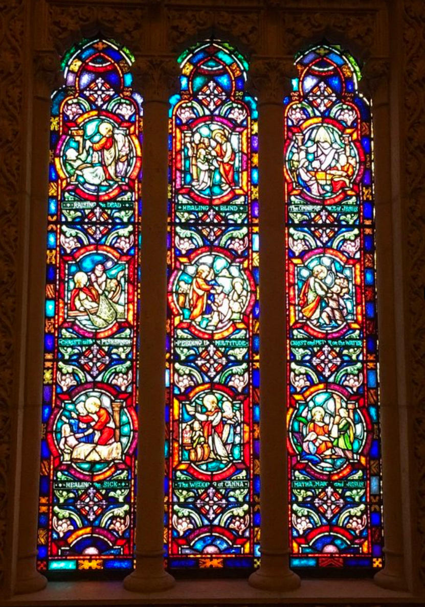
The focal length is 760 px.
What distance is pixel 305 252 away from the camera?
17.4ft

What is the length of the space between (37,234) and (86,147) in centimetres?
77

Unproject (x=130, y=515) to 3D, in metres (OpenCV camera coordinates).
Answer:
(-0.54, 1.40, 4.99)

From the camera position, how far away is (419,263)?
4945 millimetres

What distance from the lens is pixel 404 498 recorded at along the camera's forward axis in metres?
4.82

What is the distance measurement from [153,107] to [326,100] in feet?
4.20

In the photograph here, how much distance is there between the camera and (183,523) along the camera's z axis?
5.00 m

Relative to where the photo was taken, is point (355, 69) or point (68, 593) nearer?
point (68, 593)

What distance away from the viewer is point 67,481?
499 centimetres

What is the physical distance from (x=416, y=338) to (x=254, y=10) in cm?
252

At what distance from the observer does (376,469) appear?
507cm

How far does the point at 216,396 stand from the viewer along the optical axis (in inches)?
201

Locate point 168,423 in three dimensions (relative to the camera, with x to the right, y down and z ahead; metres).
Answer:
(-0.29, 0.80, 5.06)

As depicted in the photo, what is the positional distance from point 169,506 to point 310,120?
2.87 meters

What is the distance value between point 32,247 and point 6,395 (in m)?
0.99

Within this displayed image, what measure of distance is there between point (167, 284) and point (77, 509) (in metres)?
1.60

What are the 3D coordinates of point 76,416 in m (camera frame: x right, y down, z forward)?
(-0.90, 0.75, 5.04)

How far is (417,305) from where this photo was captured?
490cm

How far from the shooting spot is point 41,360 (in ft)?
16.2
